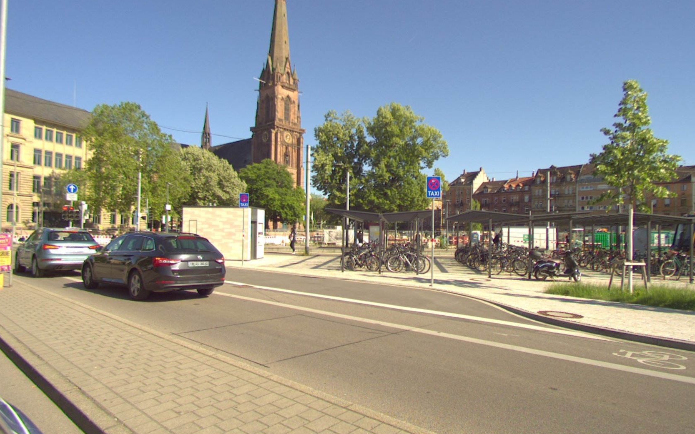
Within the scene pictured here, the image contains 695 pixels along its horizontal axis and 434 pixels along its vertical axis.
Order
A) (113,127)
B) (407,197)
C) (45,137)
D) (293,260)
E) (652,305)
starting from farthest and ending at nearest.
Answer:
(45,137) > (113,127) > (407,197) > (293,260) > (652,305)

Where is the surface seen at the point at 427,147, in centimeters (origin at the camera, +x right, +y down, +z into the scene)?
(1133, -961, 5879)

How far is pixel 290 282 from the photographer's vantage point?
13465mm

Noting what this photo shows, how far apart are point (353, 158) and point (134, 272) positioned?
58430 millimetres

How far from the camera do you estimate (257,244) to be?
77.5 feet

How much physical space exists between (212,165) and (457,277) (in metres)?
63.6

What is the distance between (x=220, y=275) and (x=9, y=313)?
3.66m

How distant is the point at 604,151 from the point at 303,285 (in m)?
9.68

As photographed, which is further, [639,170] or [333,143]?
[333,143]

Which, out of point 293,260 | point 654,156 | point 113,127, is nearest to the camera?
point 654,156

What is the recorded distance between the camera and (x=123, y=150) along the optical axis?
211 ft

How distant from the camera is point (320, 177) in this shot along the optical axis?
6215cm

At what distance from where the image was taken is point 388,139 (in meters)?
60.6

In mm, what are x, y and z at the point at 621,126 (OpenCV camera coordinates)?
(7761, -2480, 11697)

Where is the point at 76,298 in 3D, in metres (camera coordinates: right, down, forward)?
(-5.94, 1.74, 9.16)

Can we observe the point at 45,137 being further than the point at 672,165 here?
Yes

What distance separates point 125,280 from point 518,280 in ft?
42.2

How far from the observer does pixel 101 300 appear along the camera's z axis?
29.5ft

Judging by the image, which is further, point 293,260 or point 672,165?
point 293,260

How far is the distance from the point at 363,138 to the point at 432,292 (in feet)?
186

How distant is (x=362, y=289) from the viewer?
1189cm

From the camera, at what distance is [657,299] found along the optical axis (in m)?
9.94

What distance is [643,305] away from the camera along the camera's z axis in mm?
9721
